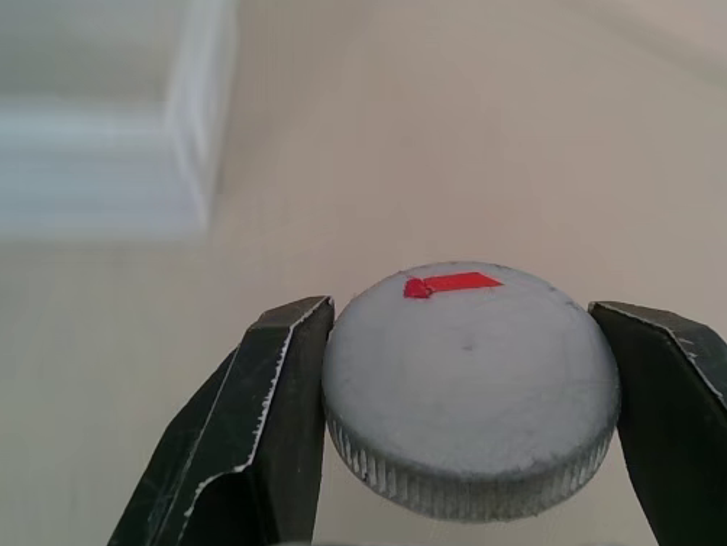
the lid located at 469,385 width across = 43mm
